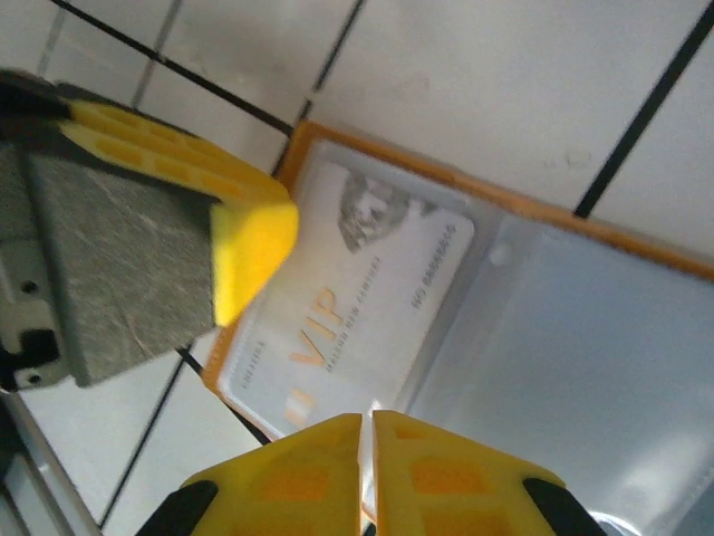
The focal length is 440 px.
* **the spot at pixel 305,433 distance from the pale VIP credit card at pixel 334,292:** 7.3 centimetres
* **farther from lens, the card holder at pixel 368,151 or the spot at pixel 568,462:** The card holder at pixel 368,151
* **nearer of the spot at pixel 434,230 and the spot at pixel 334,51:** The spot at pixel 434,230
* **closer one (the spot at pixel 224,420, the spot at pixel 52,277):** The spot at pixel 52,277
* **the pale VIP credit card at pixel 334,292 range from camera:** 14.8 centimetres
